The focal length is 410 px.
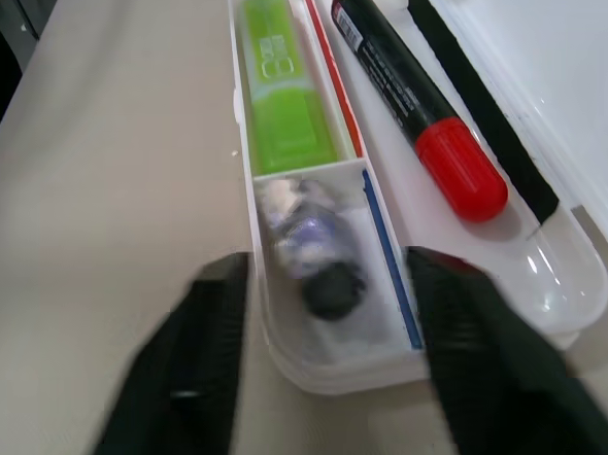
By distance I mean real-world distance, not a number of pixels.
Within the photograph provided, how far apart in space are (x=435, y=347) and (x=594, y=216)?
0.272 ft

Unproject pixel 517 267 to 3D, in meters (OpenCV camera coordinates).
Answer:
(0.066, 0.012, 0.125)

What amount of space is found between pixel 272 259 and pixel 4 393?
86 mm

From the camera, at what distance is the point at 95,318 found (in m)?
0.125

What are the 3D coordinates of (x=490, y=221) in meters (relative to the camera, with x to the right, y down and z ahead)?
(0.061, -0.002, 0.134)

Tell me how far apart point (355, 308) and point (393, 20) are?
14.3cm

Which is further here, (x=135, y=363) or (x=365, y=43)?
(x=365, y=43)

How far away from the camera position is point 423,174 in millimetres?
146

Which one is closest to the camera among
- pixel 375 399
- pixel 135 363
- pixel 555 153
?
pixel 135 363

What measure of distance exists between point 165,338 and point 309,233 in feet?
0.178

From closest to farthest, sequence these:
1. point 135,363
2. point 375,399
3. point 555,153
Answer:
1. point 135,363
2. point 375,399
3. point 555,153

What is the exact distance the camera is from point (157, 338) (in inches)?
2.85

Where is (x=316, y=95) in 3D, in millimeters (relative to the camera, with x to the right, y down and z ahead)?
(5, -49, 152)

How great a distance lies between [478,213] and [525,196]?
22mm

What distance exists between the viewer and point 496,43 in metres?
0.174

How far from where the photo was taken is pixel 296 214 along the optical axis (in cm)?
12.0

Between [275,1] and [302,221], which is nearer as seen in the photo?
[302,221]

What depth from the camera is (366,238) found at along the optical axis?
13.1 centimetres

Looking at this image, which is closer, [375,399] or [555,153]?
[375,399]

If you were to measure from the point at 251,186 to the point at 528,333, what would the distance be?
85 millimetres

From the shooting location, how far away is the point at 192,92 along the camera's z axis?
18.1cm

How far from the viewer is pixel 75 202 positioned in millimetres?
150

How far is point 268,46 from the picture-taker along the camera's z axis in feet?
0.534
